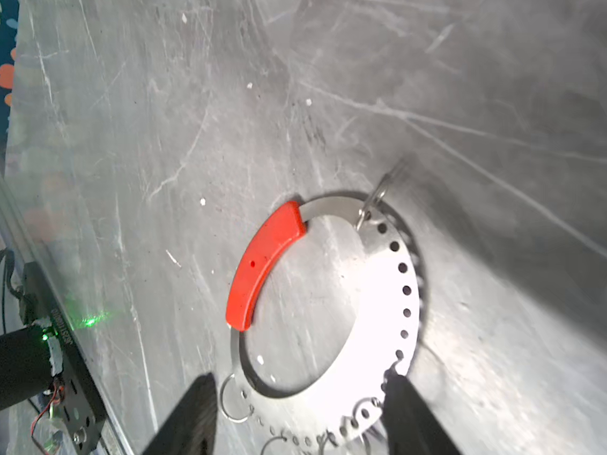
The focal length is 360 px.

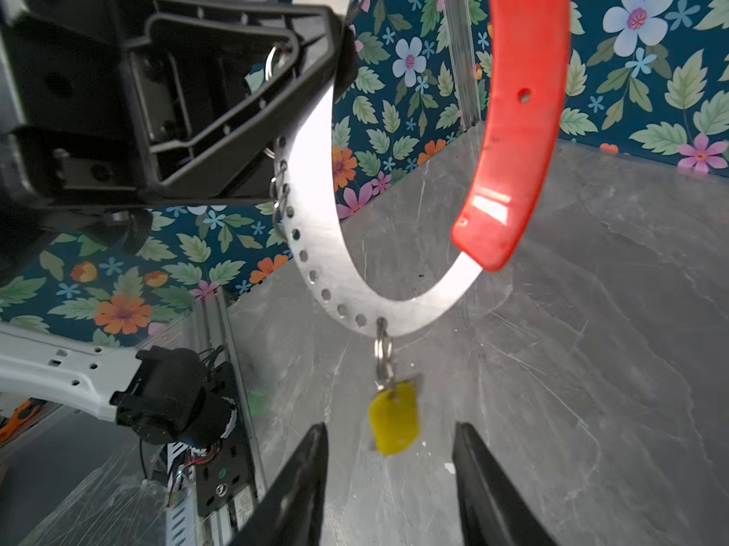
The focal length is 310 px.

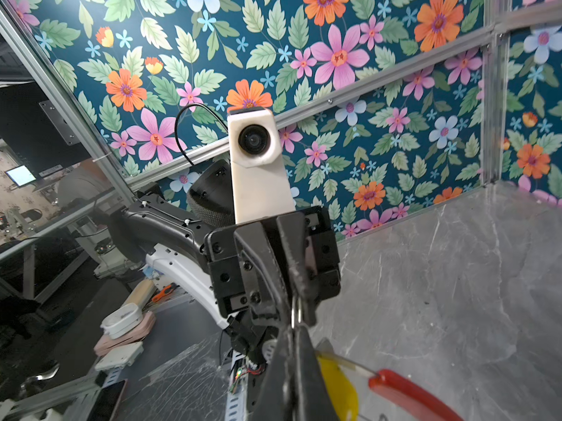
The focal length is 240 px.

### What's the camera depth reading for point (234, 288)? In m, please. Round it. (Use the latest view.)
0.18 m.

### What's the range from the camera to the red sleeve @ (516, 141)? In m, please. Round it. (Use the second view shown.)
0.07 m.

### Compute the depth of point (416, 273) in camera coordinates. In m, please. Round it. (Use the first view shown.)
0.14 m.

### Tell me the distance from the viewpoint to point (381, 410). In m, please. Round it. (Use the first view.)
0.16 m.

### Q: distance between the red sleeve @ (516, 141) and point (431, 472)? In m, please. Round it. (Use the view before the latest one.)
0.34 m.

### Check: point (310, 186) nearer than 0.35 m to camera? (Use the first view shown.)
Yes.

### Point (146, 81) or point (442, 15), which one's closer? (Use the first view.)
Point (442, 15).

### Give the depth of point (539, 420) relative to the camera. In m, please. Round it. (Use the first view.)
0.13 m.

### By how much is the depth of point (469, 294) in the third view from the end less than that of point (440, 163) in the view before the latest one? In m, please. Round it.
0.55 m.

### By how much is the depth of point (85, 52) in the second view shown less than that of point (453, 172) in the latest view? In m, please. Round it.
0.63 m.

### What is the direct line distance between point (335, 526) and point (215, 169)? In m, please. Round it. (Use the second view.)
0.36 m.

